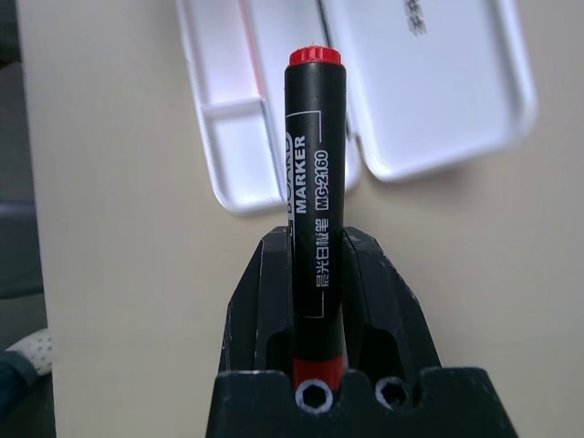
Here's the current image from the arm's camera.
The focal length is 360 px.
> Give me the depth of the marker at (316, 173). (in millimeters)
Looks like 110 mm.
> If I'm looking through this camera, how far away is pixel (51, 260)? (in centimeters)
20.6 cm.
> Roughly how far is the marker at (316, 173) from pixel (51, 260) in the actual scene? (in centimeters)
They're about 17.8 cm apart.
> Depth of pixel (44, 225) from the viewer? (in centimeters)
The depth is 20.7 cm.
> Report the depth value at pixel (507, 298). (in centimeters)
Its depth is about 22.5 cm.
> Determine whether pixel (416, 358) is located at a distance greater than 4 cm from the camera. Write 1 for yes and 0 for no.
1
